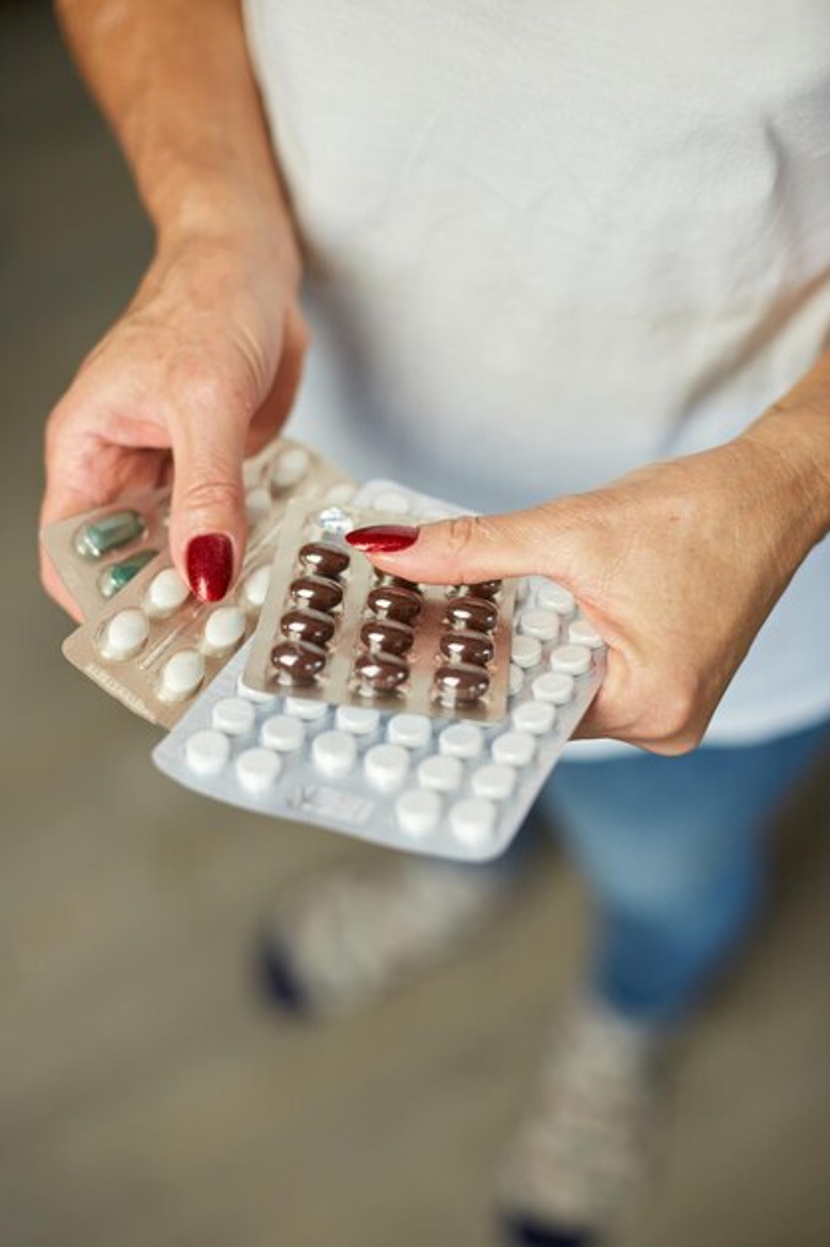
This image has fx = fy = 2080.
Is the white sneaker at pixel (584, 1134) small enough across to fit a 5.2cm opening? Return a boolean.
false
